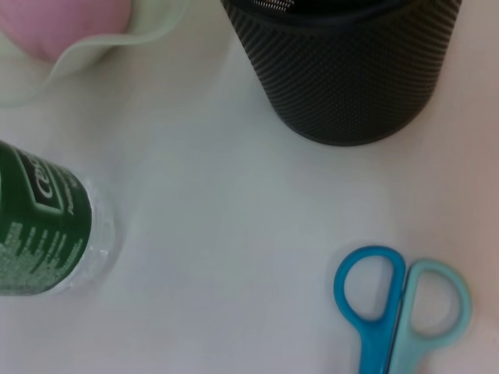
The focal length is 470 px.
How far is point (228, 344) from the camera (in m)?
0.206
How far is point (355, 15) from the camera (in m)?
0.117
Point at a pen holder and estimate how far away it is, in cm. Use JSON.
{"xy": [347, 69], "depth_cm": 14.3}
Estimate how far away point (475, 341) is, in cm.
18.4
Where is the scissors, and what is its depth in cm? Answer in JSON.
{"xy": [394, 350], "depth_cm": 18.6}
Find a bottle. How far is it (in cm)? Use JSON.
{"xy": [58, 222], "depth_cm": 18.1}
